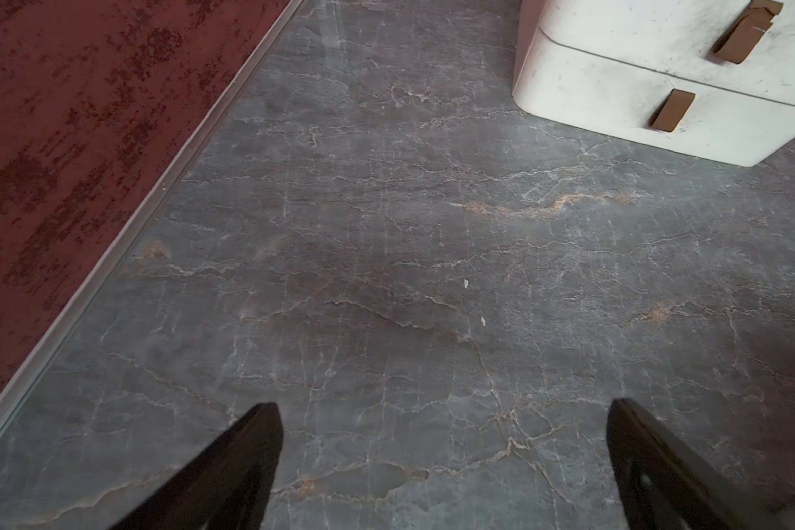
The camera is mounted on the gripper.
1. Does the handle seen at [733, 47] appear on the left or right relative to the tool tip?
right
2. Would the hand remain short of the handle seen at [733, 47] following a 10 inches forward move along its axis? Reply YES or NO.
NO
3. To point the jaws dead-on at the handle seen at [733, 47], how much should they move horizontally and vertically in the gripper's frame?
right by 8.2 inches, up by 3.3 inches
